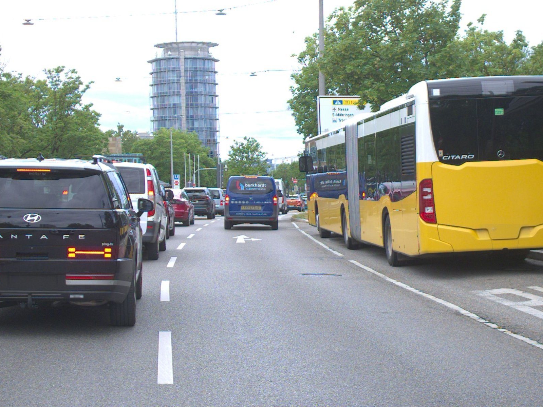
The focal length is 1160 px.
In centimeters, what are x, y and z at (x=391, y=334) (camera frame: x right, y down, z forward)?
(122, 132, 1183)

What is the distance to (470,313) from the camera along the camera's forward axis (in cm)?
1364

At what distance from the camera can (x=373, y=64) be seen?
35.2m

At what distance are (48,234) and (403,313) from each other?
4956mm

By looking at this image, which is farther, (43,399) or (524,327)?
(524,327)

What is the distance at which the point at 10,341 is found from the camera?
36.0 feet

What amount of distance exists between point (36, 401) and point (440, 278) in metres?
11.0

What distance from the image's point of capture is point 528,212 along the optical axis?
17.7m

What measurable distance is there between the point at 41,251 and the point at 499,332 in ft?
15.8

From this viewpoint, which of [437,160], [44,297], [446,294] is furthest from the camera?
[437,160]

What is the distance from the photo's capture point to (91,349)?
10.6 m

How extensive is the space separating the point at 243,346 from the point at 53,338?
6.18 feet

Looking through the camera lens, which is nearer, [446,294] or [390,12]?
[446,294]

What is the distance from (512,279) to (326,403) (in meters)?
9.73

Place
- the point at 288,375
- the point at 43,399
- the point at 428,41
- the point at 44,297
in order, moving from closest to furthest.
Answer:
the point at 43,399 → the point at 288,375 → the point at 44,297 → the point at 428,41

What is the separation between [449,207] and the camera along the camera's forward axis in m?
17.7

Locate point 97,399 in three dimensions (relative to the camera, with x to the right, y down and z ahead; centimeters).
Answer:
(-122, 137, 815)

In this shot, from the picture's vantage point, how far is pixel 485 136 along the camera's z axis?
1770cm

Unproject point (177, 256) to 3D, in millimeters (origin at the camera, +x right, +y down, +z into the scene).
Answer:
(-1902, 1067, 23547)

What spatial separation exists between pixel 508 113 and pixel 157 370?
9.66 meters

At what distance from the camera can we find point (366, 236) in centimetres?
2562

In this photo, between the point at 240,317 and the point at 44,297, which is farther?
the point at 240,317

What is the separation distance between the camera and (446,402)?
8.28 meters
